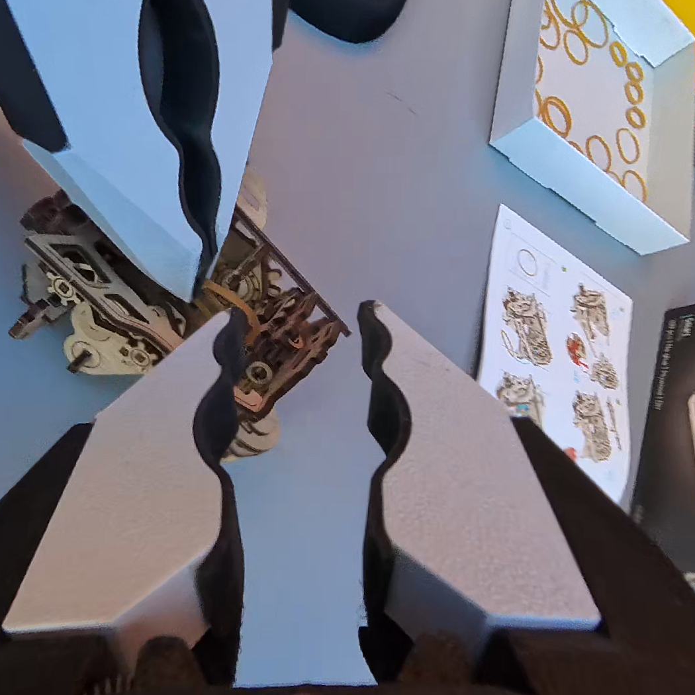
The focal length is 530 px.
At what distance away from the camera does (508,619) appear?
2.53 inches

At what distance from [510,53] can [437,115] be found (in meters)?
0.08

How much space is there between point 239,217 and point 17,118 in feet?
0.26

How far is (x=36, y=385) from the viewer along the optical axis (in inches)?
7.06

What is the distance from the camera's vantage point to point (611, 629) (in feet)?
0.21

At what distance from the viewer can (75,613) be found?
0.200 ft

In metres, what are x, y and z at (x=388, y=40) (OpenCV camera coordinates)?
(0.021, -0.171, 0.305)

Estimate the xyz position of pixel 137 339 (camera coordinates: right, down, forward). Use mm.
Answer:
(-65, -2, 157)

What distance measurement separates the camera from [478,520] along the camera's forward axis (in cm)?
7.7

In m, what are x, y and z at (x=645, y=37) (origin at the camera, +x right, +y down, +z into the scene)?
(0.234, -0.246, 0.451)

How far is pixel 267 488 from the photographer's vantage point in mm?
223

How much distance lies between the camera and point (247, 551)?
21.4 cm

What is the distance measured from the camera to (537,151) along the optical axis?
1.103 ft

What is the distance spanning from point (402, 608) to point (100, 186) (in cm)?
9.2

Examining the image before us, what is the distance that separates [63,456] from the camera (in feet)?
0.27
